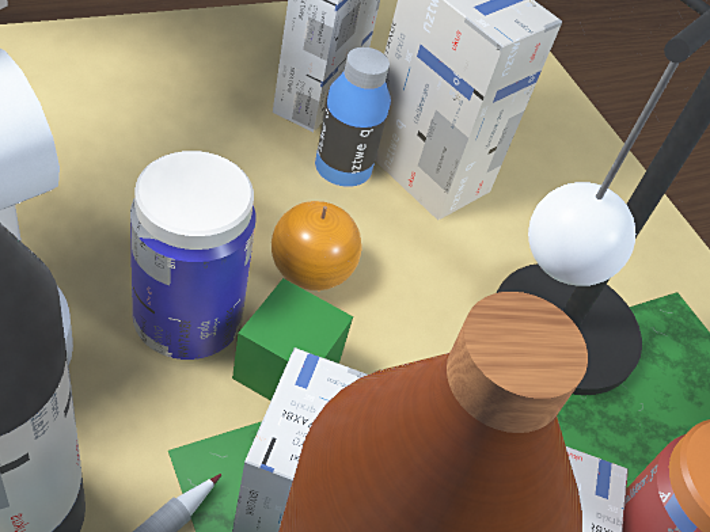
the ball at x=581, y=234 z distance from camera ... 0.340 metres.
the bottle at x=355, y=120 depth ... 0.618 metres.
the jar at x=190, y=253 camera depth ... 0.467 metres.
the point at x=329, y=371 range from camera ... 0.435 metres.
